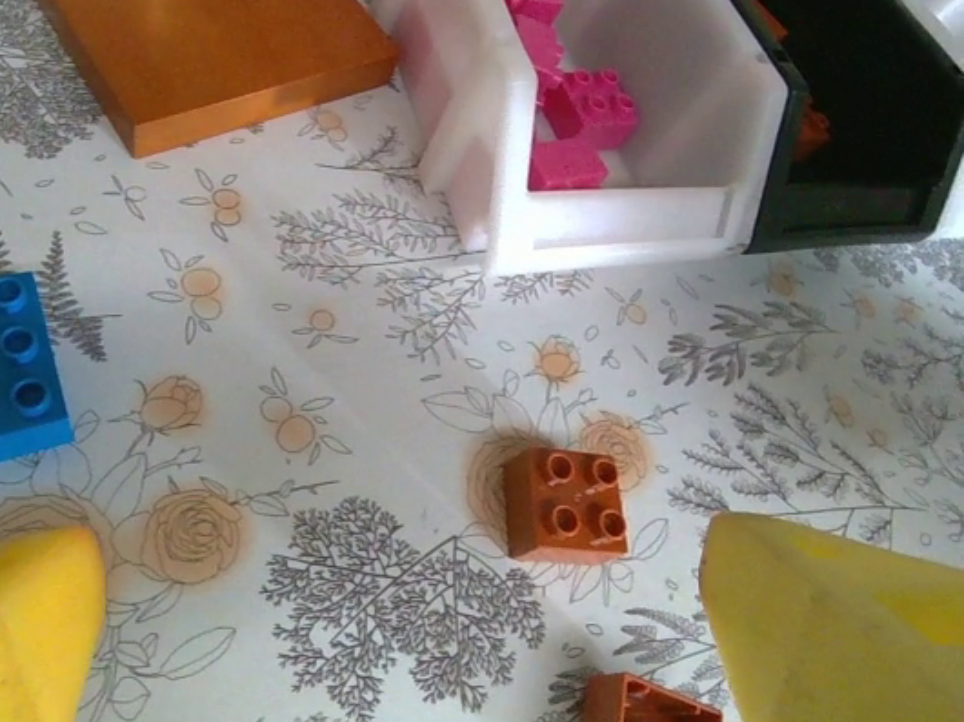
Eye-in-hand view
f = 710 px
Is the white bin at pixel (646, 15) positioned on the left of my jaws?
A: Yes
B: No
B
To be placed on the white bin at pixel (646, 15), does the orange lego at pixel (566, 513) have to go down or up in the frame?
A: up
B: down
A
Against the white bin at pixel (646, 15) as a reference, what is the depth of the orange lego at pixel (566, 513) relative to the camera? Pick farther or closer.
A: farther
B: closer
B
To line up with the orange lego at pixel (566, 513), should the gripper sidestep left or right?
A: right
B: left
A
